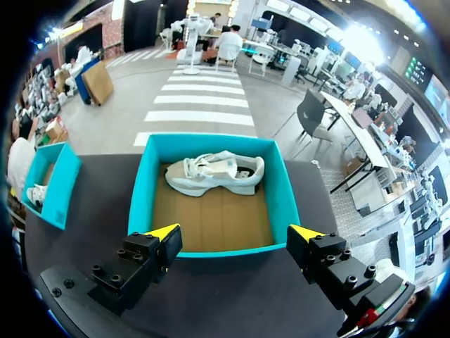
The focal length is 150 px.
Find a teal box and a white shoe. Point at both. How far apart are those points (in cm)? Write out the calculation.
Teal box: at (166, 148), depth ≈ 40.5 cm
White shoe: at (226, 169), depth ≈ 38.8 cm
Difference across the image ≈ 19.3 cm
Depth difference = 40.5 − 38.8 = 1.7 cm
Distance = √(difference across the image² + depth difference²) = √(19.3² + 1.7²) = 19.4 cm
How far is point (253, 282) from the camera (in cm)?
33.2
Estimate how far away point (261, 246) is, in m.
0.390
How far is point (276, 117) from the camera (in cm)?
217.3
